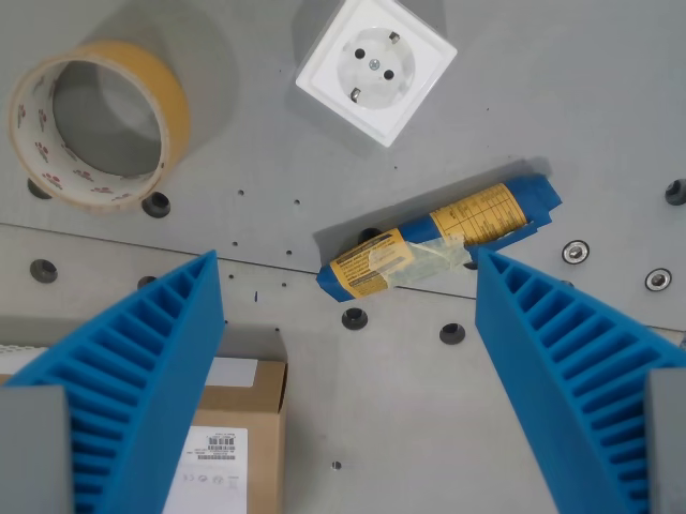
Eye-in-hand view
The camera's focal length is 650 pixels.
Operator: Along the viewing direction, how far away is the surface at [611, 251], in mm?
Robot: Roughly 430 millimeters from the viewpoint.
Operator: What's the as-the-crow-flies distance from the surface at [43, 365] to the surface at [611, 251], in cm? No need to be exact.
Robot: ~40 centimeters
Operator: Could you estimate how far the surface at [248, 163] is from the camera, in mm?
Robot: The camera is 403 millimeters from the surface at [248, 163].
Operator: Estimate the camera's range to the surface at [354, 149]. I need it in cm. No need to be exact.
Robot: It's roughly 40 centimeters from the lens.
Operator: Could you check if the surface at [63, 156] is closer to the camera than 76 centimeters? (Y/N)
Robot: Y.
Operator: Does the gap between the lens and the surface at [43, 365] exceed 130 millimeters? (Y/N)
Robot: N.
